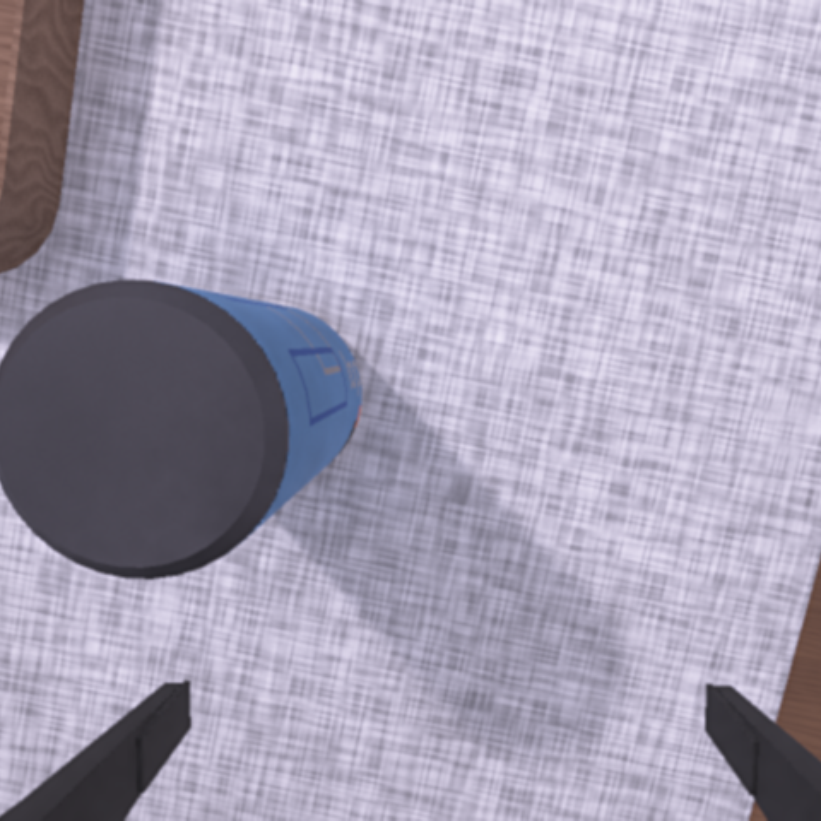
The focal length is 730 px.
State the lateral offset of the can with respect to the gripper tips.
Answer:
I'd say 6.0 cm left.
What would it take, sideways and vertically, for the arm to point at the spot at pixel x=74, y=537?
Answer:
Move 8.1 cm left and 2.6 cm up.
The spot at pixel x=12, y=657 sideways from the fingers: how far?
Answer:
Roughly 17.2 cm left for the spot at pixel x=12, y=657.
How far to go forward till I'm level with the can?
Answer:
Estimated 2.3 cm.
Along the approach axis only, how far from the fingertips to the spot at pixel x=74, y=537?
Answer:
Close to 2.4 cm.
